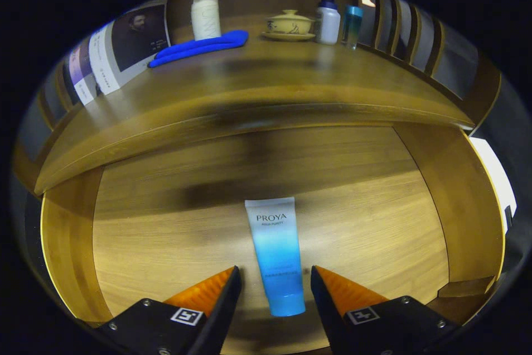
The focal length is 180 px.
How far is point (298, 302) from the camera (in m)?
0.13
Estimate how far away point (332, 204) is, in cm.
18.8
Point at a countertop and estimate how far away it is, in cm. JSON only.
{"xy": [270, 91], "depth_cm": 9.6}
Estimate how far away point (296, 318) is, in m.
0.14
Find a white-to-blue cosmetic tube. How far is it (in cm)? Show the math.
Position in the image: (276, 253)
Opposite edges: (256, 259), (300, 255)
Apparent size = √((300 - 256)² + (259 - 255)²) = 44 px
Real size ≈ 3.8 cm
Depth = focal length · real size / apparent size = 180 · 3.8 / 44 = 15.5 cm
